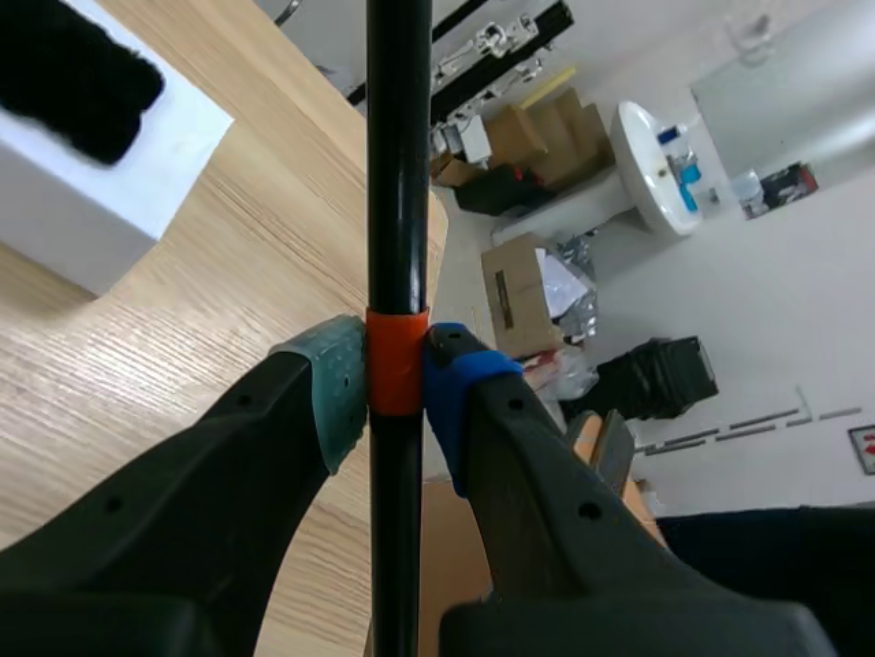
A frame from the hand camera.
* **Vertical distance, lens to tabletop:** 321 mm.
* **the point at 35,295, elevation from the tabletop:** 0 mm.
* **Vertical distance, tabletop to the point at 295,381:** 251 mm.
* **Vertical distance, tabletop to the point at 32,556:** 251 mm.
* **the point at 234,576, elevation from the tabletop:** 245 mm.
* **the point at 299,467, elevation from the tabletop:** 245 mm.
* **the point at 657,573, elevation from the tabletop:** 300 mm.
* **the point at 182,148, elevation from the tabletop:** 81 mm.
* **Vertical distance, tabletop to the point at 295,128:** 0 mm.
